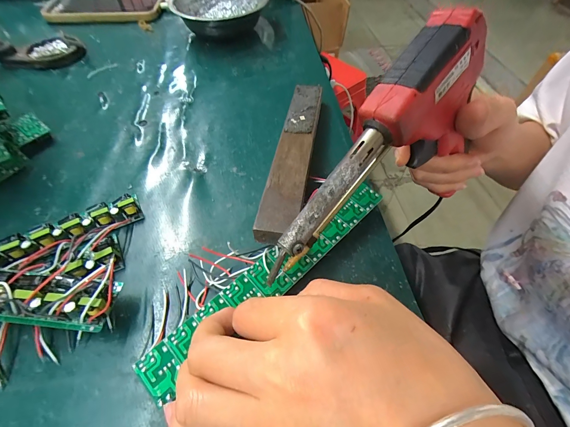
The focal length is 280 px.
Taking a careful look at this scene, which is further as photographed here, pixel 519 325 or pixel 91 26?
pixel 91 26

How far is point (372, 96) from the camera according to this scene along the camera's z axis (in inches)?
6.24

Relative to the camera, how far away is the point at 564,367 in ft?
0.648

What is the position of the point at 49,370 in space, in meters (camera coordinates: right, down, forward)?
(-0.135, 0.090, 0.161)

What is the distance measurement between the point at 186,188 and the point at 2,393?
163 millimetres

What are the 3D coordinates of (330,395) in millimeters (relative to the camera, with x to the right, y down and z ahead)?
(15, 61, 94)

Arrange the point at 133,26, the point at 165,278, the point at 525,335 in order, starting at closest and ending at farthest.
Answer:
1. the point at 165,278
2. the point at 525,335
3. the point at 133,26

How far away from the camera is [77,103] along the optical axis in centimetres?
31.5

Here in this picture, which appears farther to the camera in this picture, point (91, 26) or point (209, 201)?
point (91, 26)

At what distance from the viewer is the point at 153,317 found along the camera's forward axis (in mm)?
179

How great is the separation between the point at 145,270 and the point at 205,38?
13.03 inches

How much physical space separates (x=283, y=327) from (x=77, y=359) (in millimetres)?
139

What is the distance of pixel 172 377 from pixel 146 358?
0.057 ft

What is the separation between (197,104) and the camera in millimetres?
302

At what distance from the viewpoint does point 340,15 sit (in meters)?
1.060

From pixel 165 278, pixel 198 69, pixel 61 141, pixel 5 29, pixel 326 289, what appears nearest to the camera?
pixel 326 289

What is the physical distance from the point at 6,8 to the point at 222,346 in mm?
751

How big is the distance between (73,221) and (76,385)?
0.107 m

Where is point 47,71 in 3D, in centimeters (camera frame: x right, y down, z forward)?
(-29.9, -18.0, 35.6)

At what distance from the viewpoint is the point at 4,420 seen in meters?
0.149

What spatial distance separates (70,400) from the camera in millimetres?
153

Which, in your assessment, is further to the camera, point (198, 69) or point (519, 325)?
point (198, 69)

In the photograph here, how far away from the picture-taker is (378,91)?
159 millimetres
